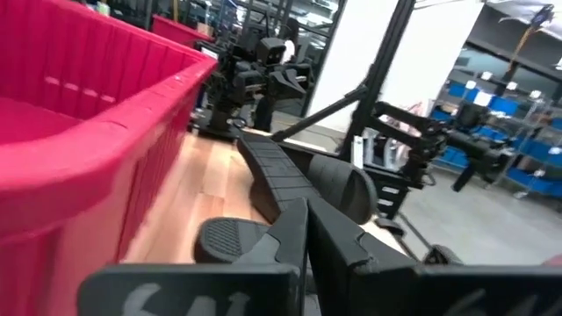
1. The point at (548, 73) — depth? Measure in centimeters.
Roughly 487.7 cm.
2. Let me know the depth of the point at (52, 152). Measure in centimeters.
7.7 cm, roughly.
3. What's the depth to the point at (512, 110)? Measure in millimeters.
Depth: 4654 mm.
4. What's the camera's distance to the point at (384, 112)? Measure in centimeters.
Depth: 94.7 cm.
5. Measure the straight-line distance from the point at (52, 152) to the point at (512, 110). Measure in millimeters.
I get 6041 mm.
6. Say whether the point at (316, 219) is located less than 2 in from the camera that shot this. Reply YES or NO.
NO.
